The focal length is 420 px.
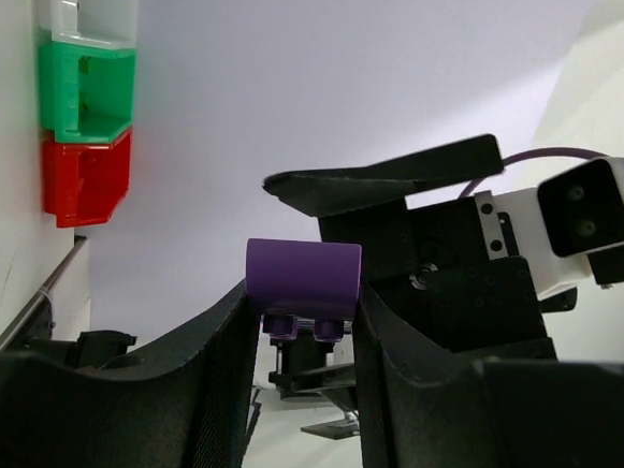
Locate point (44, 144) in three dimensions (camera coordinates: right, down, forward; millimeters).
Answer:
(-353, -118, 557)

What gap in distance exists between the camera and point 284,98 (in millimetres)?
748

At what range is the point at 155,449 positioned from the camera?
6.1 cm

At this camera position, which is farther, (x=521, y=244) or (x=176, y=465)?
(x=521, y=244)

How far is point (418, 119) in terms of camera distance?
809 millimetres

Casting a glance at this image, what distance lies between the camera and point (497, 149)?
0.667 ft

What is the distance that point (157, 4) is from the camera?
654mm

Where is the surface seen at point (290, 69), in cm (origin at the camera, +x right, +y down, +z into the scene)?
(-3.7, -28.7, 72.9)

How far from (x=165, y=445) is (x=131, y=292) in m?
0.863

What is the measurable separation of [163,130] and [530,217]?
0.656 meters

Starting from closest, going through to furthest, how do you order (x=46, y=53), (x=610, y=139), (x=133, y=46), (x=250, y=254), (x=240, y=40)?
(x=250, y=254)
(x=46, y=53)
(x=133, y=46)
(x=240, y=40)
(x=610, y=139)

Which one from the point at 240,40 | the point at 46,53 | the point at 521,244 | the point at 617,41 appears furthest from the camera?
the point at 617,41

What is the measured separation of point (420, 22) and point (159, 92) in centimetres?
47.0

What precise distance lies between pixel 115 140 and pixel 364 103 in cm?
43.0

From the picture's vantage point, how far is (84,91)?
661 mm

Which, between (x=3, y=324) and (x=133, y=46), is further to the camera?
(x=133, y=46)

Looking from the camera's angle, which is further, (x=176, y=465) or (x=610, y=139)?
(x=610, y=139)

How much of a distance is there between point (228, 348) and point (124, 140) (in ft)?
2.295

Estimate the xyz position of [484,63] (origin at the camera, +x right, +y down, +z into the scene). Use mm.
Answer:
(330, -325, 788)

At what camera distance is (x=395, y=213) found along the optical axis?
22.4 cm

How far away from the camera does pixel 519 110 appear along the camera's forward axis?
0.840 m

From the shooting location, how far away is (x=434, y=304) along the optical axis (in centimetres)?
20.7

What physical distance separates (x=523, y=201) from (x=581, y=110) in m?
0.932
